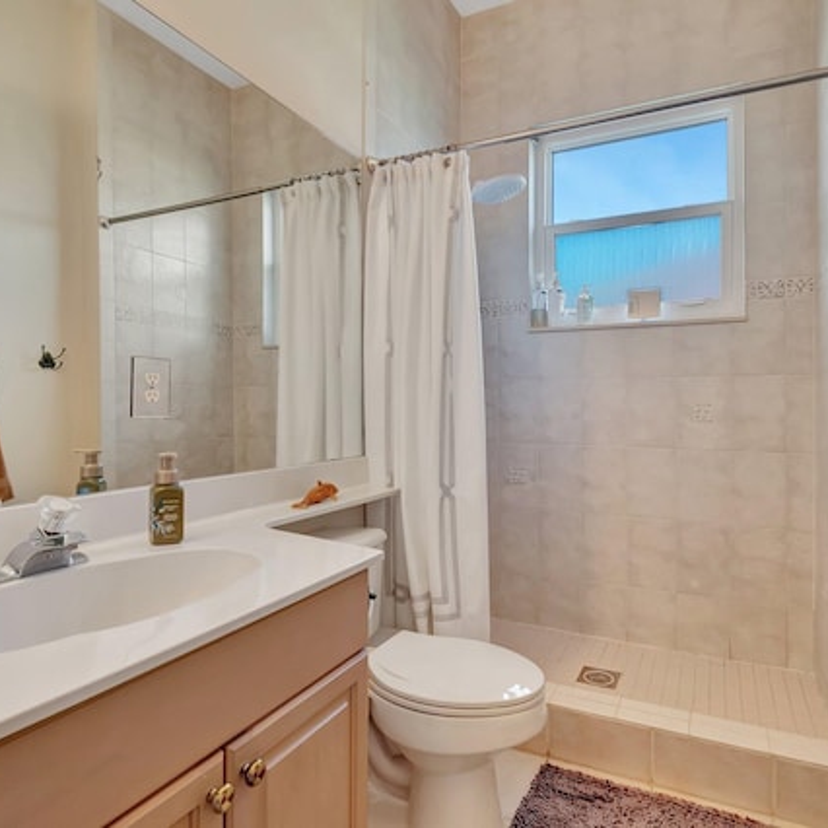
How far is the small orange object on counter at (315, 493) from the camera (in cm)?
159.5
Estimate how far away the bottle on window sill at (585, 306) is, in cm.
228.5
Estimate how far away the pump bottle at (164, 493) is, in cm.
109.5
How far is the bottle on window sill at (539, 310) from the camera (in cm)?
236.5
